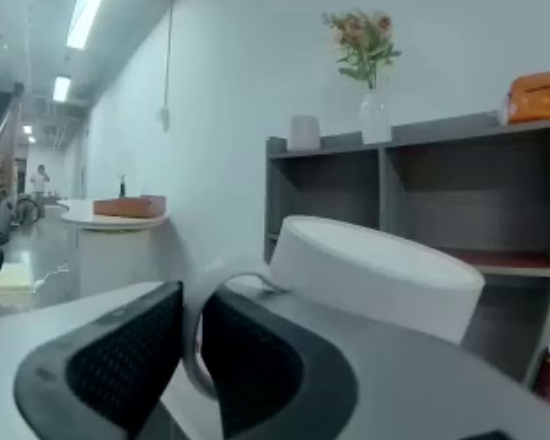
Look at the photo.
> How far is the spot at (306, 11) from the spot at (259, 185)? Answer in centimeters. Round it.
~63 centimeters
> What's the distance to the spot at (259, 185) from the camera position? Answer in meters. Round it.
~0.97 meters
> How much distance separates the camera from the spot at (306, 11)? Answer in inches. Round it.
~29 inches
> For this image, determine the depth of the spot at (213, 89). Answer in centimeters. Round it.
~112 centimeters
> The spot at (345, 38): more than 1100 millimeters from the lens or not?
no
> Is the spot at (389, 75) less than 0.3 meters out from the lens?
no
